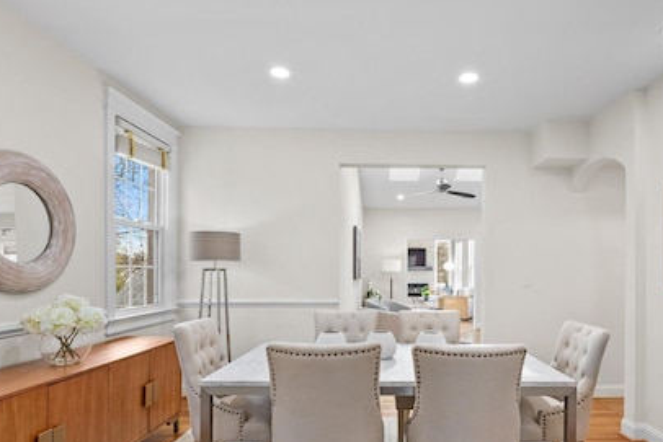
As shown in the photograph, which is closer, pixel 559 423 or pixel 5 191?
pixel 559 423

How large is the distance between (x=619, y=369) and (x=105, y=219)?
15.2 ft

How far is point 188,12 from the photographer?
8.80 feet

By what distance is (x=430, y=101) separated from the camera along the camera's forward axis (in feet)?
12.5

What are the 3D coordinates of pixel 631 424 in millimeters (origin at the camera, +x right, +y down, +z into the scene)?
(2214, 1506, 3079)

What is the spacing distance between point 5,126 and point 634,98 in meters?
3.99

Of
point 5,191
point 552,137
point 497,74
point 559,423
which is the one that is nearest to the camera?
point 559,423

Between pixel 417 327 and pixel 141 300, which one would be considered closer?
pixel 417 327

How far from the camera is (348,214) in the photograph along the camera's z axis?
674 cm

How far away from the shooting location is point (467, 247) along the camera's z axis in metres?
11.2

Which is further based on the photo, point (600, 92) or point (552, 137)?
point (552, 137)

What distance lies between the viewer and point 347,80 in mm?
3461

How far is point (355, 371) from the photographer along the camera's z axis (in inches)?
73.1

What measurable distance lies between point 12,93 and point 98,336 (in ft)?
5.13

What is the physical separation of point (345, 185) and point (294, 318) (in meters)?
2.48

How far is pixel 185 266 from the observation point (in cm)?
472

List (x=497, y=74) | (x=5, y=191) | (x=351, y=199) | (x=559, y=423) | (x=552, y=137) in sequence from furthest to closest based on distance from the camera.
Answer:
(x=351, y=199), (x=552, y=137), (x=497, y=74), (x=5, y=191), (x=559, y=423)

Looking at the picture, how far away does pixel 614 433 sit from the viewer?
3.22 meters

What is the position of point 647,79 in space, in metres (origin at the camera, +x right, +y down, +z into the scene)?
(2.24, -1.00, 3.15)

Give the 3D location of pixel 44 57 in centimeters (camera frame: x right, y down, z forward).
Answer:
(-163, -93, 309)

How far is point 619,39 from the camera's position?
2649 mm

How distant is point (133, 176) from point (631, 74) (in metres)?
3.89

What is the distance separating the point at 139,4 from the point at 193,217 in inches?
94.0
